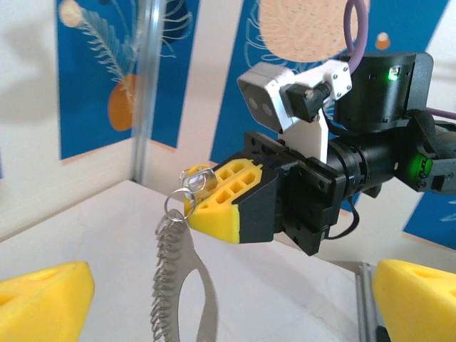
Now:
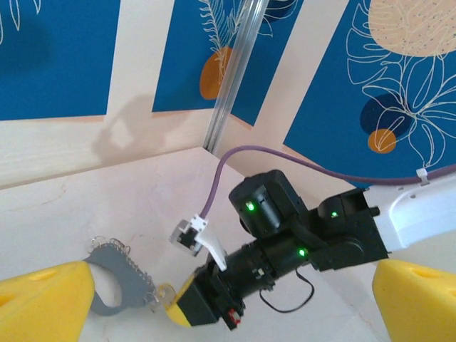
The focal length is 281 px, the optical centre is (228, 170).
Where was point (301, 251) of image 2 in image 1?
moved
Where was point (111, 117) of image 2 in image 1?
[10, 178]
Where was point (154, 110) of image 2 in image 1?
[62, 158]
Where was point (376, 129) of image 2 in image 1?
hidden
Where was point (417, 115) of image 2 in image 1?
hidden
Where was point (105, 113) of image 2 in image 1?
[1, 177]
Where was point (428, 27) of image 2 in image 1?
[312, 35]
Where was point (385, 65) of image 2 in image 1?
hidden
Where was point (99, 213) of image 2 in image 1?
hidden
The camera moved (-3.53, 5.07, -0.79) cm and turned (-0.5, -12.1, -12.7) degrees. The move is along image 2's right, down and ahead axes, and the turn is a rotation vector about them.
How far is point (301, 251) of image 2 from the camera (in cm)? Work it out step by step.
Match in image 1: it moved, so can't triangulate
Estimated depth ≈ 31.9 cm
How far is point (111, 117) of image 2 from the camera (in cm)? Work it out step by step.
Match in image 1: (10, 178)
Lens distortion: small
With the camera's turn undone = (10, 178) rotated by (0.5, 12.1, 12.7) degrees = (96, 139)
Shift in y = 139 - 117 = 22 px
Pixels from centre = 139 - 170 = -31 px
Depth = (focal length × move down - pixels from centre × move ahead) / shift = (281 × 5.07 - (-31) × (-0.79)) / 22 = (1424.67 - 24.49) / 22 = 1400.18 / 22 = 63.6 cm
